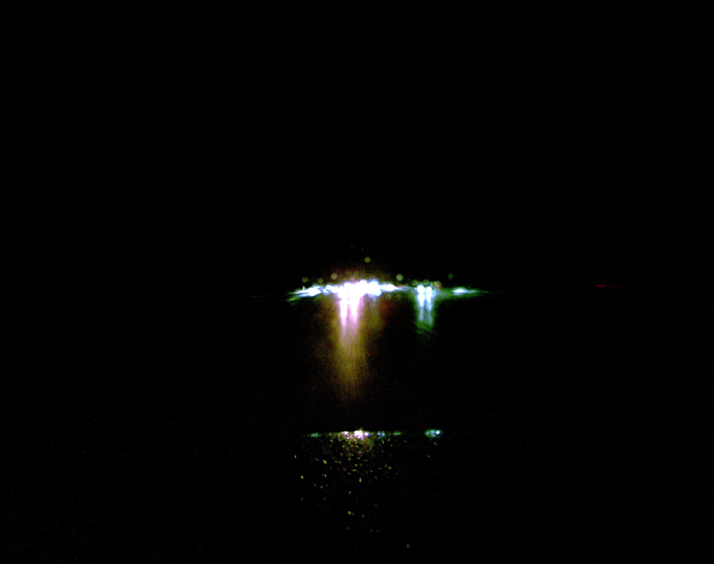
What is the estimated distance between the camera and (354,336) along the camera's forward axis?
929 centimetres

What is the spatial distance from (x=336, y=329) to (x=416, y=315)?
546cm

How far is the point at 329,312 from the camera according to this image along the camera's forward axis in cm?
1755

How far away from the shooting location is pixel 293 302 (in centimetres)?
2953

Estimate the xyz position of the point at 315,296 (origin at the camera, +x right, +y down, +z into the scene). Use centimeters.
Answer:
(-577, 198, 3926)

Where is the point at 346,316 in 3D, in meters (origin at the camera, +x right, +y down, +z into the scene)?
(-0.54, 1.86, 14.93)

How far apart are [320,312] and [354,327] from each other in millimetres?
7242

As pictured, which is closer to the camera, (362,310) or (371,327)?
(371,327)

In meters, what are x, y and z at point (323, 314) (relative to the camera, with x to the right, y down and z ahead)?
(-1.97, 1.91, 16.33)

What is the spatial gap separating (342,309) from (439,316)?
768 cm

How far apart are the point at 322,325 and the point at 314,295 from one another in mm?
27465

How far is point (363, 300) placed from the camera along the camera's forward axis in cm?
2969

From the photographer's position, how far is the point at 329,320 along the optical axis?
44.4ft

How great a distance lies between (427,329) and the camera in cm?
1017

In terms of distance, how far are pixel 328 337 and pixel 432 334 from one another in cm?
337

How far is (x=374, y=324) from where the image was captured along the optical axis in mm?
11849

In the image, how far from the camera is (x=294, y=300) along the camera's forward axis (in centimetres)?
3115

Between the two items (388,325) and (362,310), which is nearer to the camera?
(388,325)

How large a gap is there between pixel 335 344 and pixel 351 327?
294cm

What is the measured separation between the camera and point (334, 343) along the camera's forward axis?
822 cm
